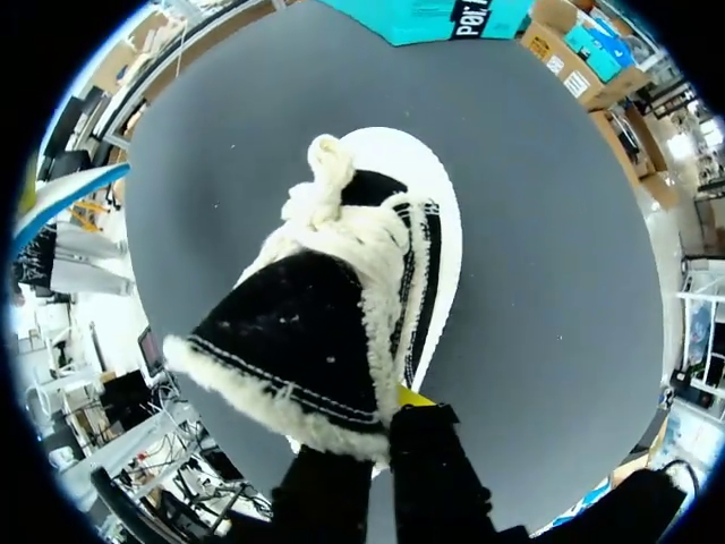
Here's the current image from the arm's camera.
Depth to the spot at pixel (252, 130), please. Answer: The depth is 18.8 centimetres.
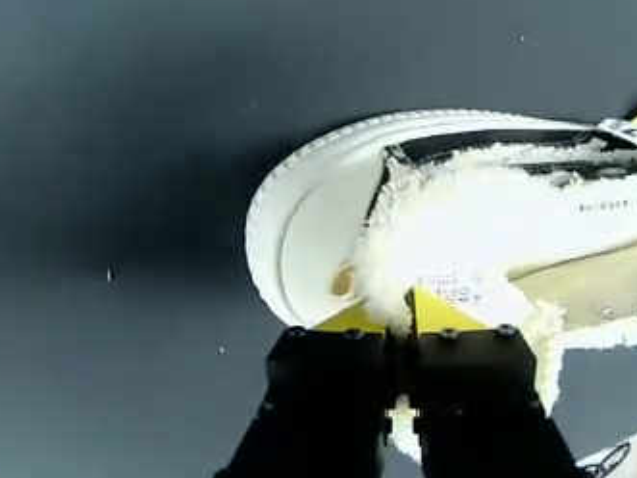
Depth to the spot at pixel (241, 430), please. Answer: The depth is 22.5 centimetres.
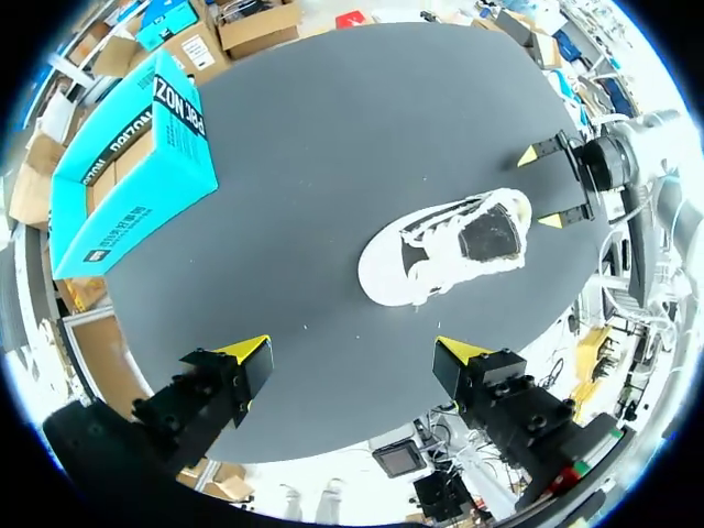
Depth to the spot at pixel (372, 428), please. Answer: The depth is 30.2 centimetres.
